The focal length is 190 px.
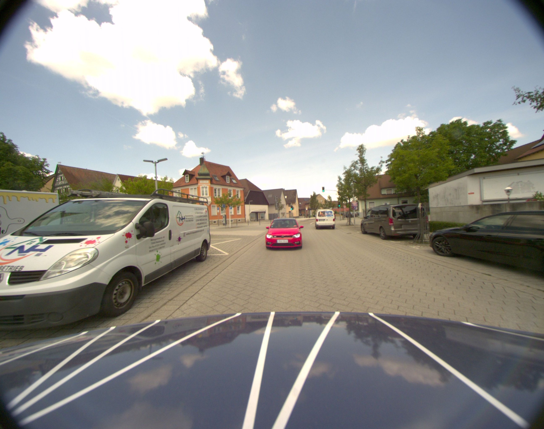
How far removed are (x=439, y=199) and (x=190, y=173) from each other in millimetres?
35811

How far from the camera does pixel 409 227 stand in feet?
30.8

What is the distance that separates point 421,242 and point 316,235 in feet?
23.8

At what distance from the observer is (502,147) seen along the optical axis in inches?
1062

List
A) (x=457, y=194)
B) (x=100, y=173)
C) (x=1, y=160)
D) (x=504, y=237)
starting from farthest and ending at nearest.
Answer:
(x=100, y=173)
(x=1, y=160)
(x=457, y=194)
(x=504, y=237)

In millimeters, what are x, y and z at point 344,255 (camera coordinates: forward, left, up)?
(7797, -2928, -1582)

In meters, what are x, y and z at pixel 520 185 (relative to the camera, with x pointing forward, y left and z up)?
(9.27, -12.02, 1.53)

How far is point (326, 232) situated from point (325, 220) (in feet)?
4.68

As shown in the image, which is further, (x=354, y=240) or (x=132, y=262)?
(x=354, y=240)

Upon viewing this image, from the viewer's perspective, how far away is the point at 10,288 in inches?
88.1

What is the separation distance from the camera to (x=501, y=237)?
15.3 feet

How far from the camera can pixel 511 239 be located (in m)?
4.39

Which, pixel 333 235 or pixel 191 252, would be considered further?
pixel 333 235

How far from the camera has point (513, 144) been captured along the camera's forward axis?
90.1 ft

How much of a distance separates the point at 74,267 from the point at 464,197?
621 inches

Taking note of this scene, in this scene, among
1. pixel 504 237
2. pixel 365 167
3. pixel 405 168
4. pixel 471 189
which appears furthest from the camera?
pixel 365 167

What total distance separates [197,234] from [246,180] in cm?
4199

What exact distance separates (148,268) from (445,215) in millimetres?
15909

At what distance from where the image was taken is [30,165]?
25.3 m

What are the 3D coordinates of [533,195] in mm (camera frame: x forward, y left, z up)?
(9003, -12284, 973)

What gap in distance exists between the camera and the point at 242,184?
140 feet

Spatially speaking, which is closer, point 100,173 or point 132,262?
point 132,262

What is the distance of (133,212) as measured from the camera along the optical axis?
4.33 m
